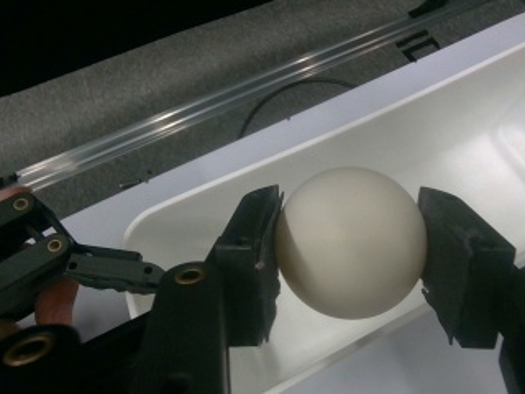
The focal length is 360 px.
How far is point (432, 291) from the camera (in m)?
0.089
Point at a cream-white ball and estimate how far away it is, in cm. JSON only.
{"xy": [350, 242], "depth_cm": 8.4}
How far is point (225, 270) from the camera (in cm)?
7.4
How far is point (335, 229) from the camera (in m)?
0.085
